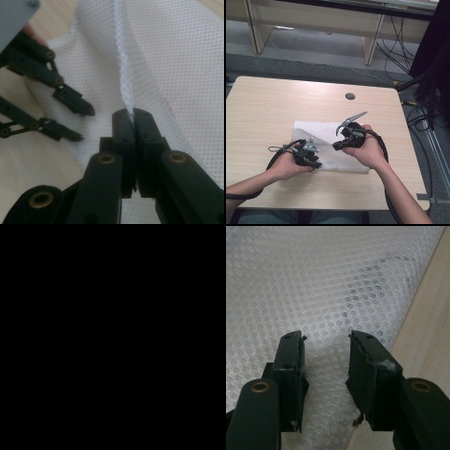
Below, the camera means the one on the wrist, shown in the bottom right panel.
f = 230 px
<question>Measured from the camera, is pixel [311, 265] farther than pixel [311, 360]? (yes/no)</question>
<answer>Yes.</answer>
<question>hey which is further back, pixel [392, 377] or pixel [226, 262]</question>
<answer>Pixel [226, 262].</answer>
<question>Guess how far pixel [255, 400] is from the lens.</question>
<answer>6.1 centimeters.</answer>
<question>Depth estimate for pixel [252, 383], please.</question>
<answer>6.8 centimeters.</answer>
